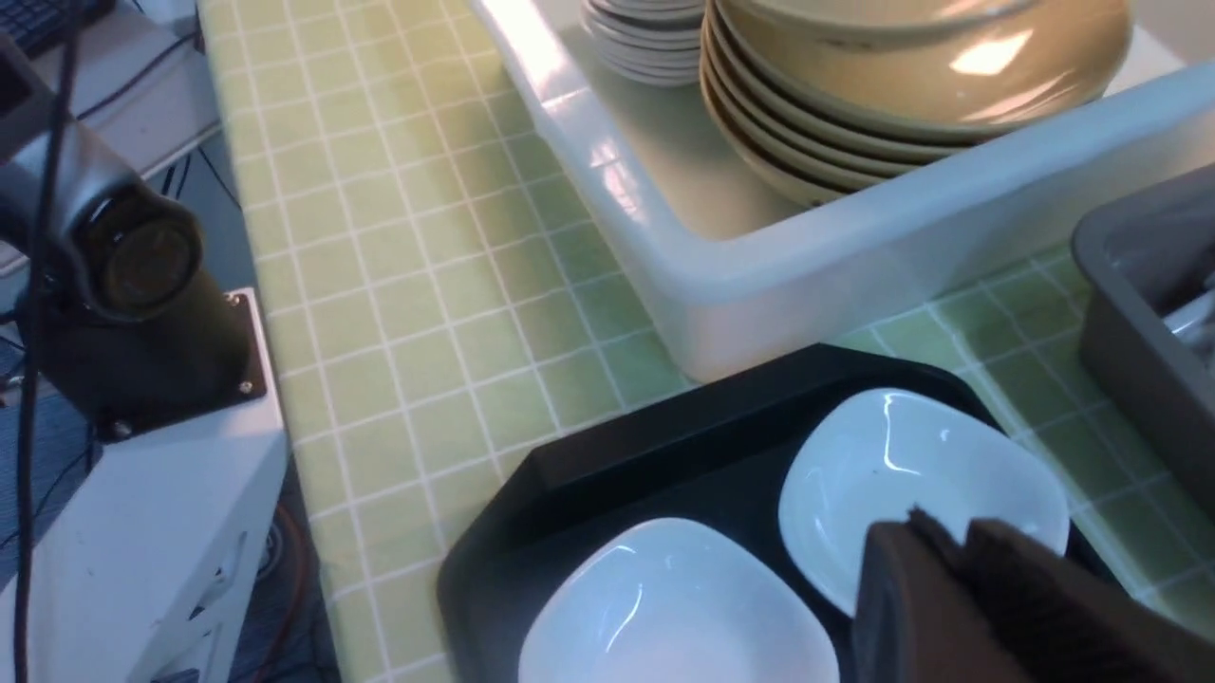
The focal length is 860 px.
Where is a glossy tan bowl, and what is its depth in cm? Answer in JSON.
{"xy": [955, 91], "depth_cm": 39.6}
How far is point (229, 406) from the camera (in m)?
0.46
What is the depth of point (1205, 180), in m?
0.41
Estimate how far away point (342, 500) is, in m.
0.42
